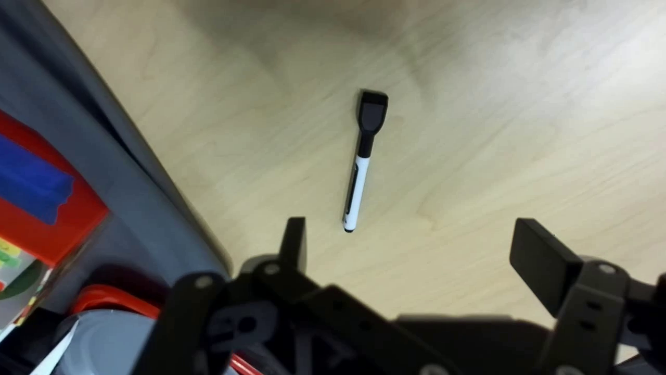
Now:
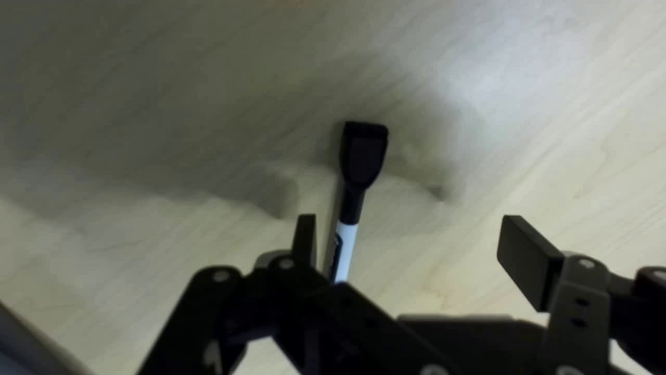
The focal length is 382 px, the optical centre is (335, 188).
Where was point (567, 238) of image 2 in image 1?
[529, 191]
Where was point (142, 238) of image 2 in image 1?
[244, 152]
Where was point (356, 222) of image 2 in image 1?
[368, 156]
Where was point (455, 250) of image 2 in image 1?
[440, 187]
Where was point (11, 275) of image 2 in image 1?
[178, 164]
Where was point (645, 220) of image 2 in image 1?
[597, 185]
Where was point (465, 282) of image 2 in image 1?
[448, 212]
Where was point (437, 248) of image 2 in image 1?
[426, 183]
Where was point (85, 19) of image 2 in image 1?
[226, 29]
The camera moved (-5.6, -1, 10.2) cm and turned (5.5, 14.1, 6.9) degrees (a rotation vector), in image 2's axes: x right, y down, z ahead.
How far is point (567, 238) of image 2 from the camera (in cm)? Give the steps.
Match in image 1: (529, 191)
Lens distortion: small
With the camera's turn undone = (529, 191) rotated by (-5.5, -14.1, -6.9) degrees = (424, 210)
Shift in x = 424 - 567 = -143 px
Pixels from centre = 424 - 335 = 89 px
Depth = (focal length × move right - pixels from centre × move ahead) / shift = (382 × (-5.6) - 89 × 10.2) / (-143) = (-2139.2 - 907.8) / (-143) = -3047 / (-143) = 21.3 cm
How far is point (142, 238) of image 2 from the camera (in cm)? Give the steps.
Match in image 1: (244, 152)
Lens distortion: small
With the camera's turn undone = (244, 152) rotated by (-5.5, -14.1, -6.9) degrees = (135, 205)
Shift in y = 205 - 238 = -33 px
Pixels from centre = 205 - 188 = 17 px
Depth = (focal length × move down - pixels from centre × move ahead) / shift = (382 × (-1) - 17 × 10.2) / (-33) = (-382 - 173.4) / (-33) = -555.4 / (-33) = 16.8 cm
